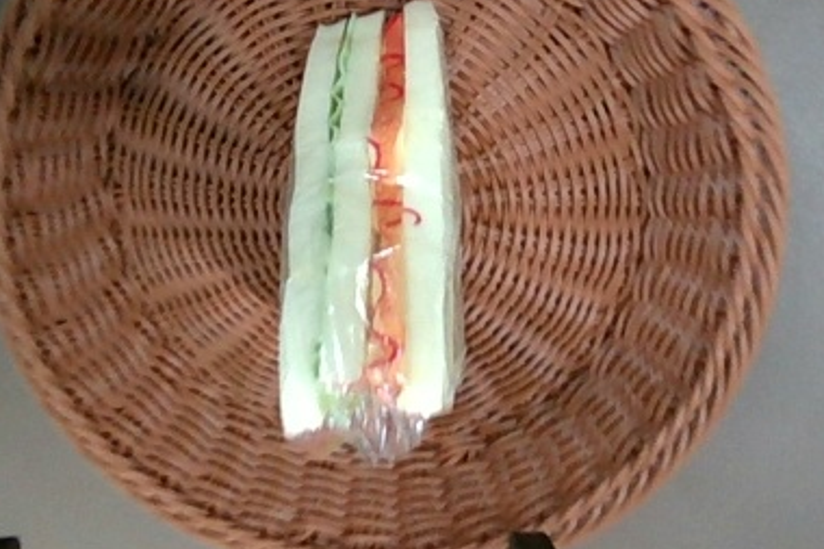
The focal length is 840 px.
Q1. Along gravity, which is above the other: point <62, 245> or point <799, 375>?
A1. Point <62, 245>

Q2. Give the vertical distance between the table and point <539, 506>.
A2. 4.3 cm

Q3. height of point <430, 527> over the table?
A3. 4.0 cm

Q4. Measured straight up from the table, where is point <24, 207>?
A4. 4.8 cm

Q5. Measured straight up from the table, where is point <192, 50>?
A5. 1.8 cm

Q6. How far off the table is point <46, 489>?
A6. 0.0 cm

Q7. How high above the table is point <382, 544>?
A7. 4.4 cm

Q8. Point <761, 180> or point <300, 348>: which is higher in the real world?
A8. Point <300, 348>

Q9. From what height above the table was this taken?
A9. 33.7 cm

